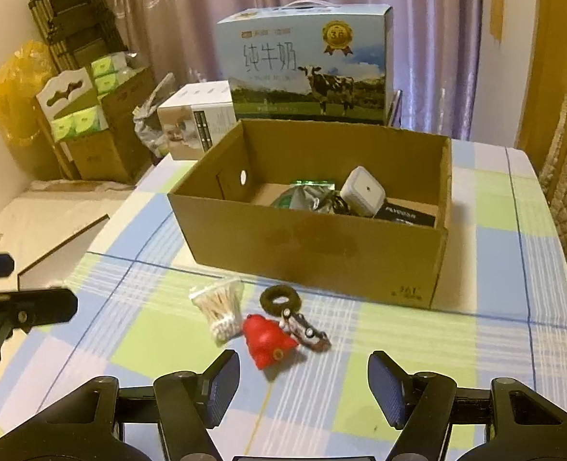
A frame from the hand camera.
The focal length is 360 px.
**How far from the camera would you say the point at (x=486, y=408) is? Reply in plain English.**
The point at (x=486, y=408) is at a depth of 7.2 cm.

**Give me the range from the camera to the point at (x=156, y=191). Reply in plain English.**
The point at (x=156, y=191) has a depth from the camera of 68.4 cm.

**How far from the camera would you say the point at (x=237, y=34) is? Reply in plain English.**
From the look of it, the point at (x=237, y=34) is 52.6 cm from the camera.

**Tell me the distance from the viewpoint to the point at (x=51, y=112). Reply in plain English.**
The distance between the camera and the point at (x=51, y=112) comes out to 125.5 cm.

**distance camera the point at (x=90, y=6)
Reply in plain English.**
The camera sees the point at (x=90, y=6) at a depth of 151.7 cm.

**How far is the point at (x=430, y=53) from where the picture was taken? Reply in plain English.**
The point at (x=430, y=53) has a depth from the camera of 127.5 cm.

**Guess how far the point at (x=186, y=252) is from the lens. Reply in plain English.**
The scene depth at the point at (x=186, y=252) is 54.1 cm.

